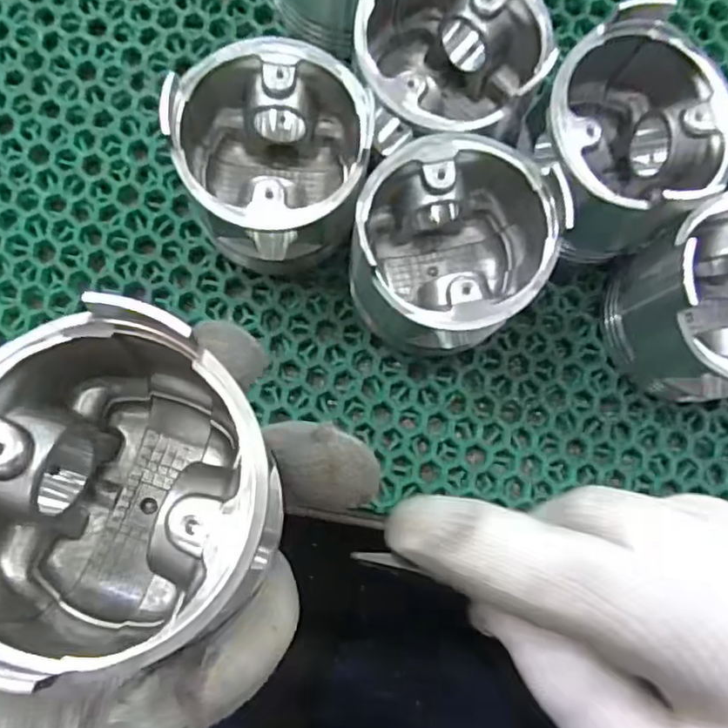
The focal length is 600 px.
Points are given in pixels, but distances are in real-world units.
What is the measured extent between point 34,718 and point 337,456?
0.326 ft

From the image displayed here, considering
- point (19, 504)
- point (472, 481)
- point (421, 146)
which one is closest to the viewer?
point (19, 504)

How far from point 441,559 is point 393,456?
0.116 meters

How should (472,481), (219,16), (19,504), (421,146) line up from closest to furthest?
(19,504), (421,146), (472,481), (219,16)

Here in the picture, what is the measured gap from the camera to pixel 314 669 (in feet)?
1.080

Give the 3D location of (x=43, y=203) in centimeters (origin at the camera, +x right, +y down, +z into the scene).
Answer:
(-13.8, -6.7, 26.0)

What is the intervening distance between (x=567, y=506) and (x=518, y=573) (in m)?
0.036

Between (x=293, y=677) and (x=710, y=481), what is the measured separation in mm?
233

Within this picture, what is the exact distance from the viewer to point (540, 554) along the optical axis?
131mm

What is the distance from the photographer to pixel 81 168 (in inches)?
10.43

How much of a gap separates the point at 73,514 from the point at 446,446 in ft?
0.515

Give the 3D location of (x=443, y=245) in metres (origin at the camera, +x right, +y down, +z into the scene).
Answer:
(0.032, -0.048, 0.264)

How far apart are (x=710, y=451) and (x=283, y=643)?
20.7 centimetres

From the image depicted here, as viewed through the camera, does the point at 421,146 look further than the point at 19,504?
Yes

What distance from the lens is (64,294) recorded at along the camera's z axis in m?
0.253

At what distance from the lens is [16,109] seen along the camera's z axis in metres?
0.268

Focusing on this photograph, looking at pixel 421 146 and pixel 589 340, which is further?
pixel 589 340

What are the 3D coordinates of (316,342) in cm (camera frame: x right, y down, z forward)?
(-2.1, -0.8, 26.0)

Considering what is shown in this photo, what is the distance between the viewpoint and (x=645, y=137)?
25.9cm

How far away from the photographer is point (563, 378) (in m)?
0.266

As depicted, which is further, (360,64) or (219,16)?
(219,16)

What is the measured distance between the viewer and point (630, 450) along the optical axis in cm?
26.2

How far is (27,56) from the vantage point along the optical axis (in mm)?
273
